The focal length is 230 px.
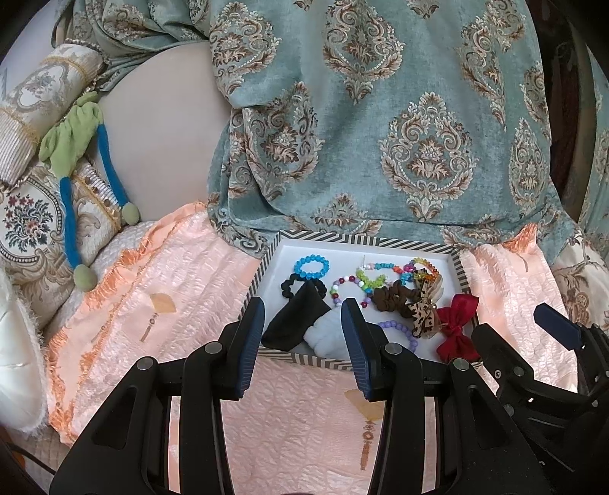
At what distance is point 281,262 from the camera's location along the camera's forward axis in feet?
1.352

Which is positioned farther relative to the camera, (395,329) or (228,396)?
(395,329)

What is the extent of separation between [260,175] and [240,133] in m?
0.098

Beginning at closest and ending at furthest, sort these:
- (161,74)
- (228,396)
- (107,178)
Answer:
(228,396) → (161,74) → (107,178)

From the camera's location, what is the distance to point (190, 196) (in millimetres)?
585

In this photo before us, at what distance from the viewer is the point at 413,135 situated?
384 millimetres

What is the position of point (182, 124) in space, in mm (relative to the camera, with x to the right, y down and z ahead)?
(-296, -310, 468)

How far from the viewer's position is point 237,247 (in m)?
0.453

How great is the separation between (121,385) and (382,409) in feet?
0.866

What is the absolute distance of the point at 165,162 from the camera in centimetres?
53.3

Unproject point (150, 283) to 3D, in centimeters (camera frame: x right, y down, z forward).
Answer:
(-29.4, 6.5, 38.6)

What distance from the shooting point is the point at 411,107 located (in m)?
0.367

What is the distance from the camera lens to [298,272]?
1.220 ft

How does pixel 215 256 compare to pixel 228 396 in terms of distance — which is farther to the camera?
pixel 215 256

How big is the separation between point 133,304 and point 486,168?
0.739 m

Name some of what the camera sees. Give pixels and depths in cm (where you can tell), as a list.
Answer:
- striped-rim white box [266, 262]: 37.9 cm
- peach quilt [171, 286]: 38.4 cm
- teal patterned cloth [380, 133]: 39.7 cm
- green-and-blue cord [76, 152]
- blue bead bracelet [312, 266]

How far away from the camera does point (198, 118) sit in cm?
45.7

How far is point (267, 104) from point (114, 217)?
1.897 feet
